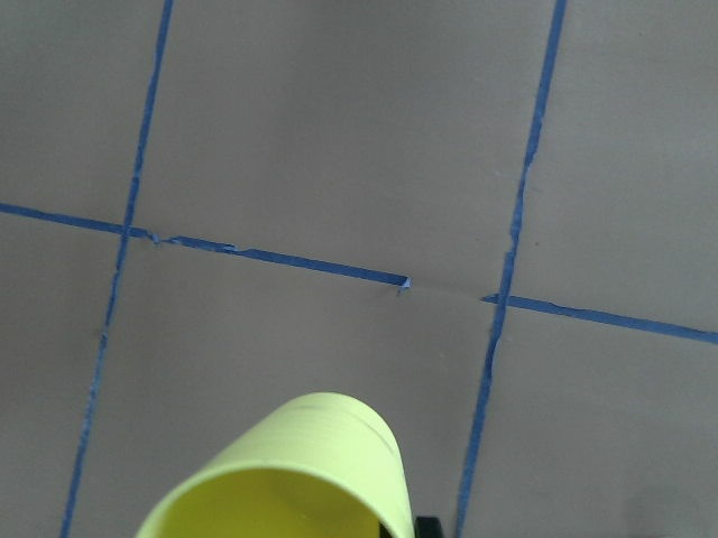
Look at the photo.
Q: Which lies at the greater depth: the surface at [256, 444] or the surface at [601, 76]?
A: the surface at [601, 76]
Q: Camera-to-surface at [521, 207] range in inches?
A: roughly 19.3 inches
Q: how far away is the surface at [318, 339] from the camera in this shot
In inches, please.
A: roughly 20.3 inches
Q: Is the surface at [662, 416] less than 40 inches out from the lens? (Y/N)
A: Y
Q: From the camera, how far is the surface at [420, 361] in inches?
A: roughly 19.6 inches
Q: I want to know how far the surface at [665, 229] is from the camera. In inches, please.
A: roughly 18.5 inches
